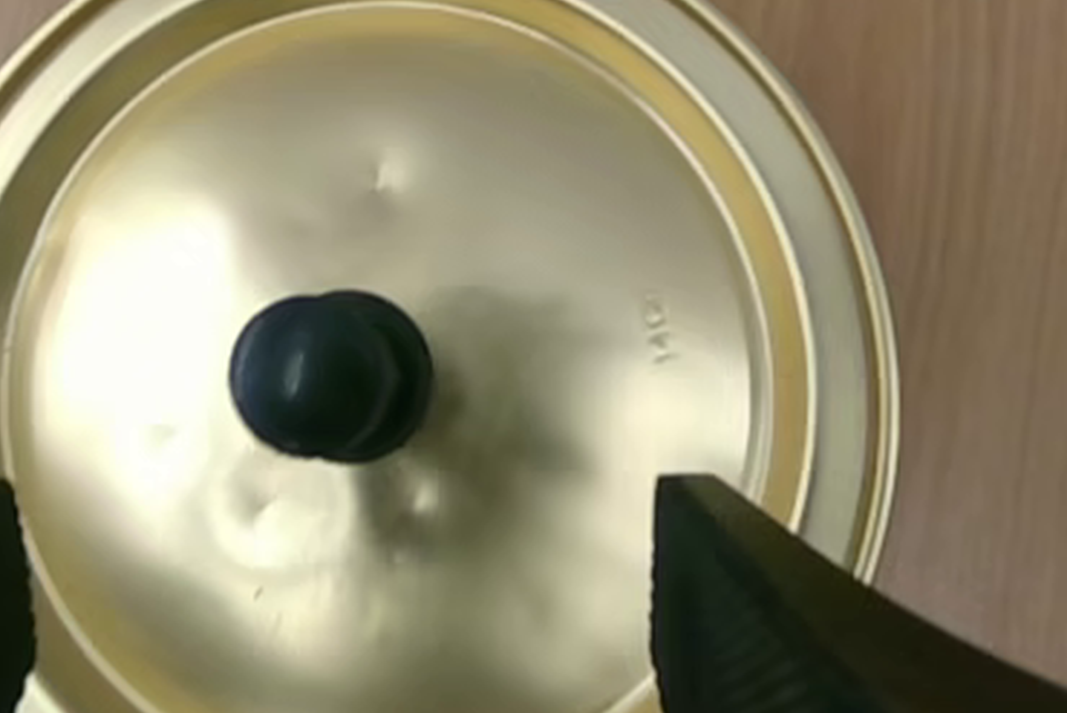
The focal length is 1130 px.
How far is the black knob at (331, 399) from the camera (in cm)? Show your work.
Actual size ~ 2.3 cm
Edge pixels: (331, 292), (331, 457)
Size in pixels = 457 - 292 = 165 px
Depth = focal length * actual size / size in pixels = 1130 * 2.3 / 165 = 15.8 cm
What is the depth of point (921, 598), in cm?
23.2
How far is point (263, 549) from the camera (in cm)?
17.8
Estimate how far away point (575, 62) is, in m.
0.187
